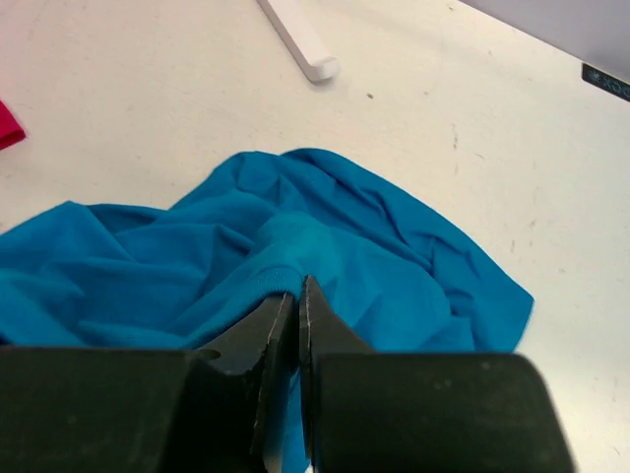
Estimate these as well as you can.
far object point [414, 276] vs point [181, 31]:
point [181, 31]
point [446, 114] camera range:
45 centimetres
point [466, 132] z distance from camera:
45 centimetres
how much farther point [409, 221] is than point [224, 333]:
30 centimetres
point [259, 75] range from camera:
41 centimetres
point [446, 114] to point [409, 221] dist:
16 centimetres
